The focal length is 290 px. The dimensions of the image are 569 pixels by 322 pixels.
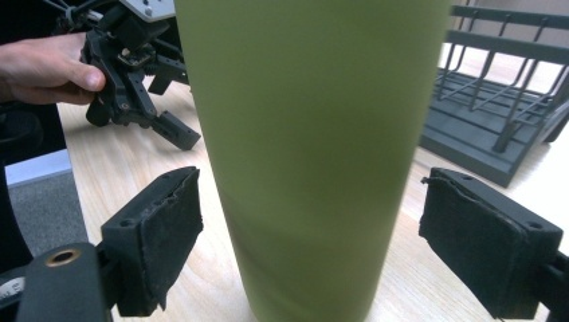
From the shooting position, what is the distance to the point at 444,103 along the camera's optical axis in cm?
28.1

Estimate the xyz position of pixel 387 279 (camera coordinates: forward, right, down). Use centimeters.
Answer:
(17.2, 6.1, 7.0)

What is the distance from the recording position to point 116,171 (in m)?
0.266

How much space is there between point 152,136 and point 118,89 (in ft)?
0.242

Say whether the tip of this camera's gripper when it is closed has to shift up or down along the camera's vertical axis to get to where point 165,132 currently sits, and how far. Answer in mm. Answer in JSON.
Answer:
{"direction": "up", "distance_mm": 33}

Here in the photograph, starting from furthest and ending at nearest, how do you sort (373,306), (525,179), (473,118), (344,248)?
(473,118) > (525,179) > (373,306) > (344,248)

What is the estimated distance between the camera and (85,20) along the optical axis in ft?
0.877

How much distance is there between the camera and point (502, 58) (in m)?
0.449

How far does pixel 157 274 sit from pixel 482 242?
8.1 cm

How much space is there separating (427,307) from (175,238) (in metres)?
0.146

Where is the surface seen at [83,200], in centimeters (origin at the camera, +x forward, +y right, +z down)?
(24.0, -16.6, 3.3)

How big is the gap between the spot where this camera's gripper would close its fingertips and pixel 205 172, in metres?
0.165

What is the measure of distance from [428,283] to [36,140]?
0.423m

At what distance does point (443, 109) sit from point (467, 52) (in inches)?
10.91

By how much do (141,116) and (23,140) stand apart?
0.184 meters

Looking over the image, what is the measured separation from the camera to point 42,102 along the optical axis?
287 millimetres

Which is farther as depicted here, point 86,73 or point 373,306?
point 86,73

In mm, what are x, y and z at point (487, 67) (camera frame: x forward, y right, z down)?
(213, 150, -68)

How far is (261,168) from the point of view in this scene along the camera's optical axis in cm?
7.3

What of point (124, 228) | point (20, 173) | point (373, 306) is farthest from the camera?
point (20, 173)

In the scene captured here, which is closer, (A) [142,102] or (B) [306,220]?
(B) [306,220]

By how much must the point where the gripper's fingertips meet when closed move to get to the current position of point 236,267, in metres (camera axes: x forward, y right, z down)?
(0.071, -0.038, 0.061)

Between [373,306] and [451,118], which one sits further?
[451,118]

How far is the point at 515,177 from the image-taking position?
234 mm

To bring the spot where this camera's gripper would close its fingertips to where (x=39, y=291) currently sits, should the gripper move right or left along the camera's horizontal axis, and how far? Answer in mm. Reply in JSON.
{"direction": "left", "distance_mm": 51}

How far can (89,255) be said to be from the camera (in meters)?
0.059

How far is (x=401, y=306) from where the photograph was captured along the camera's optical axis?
16.0cm
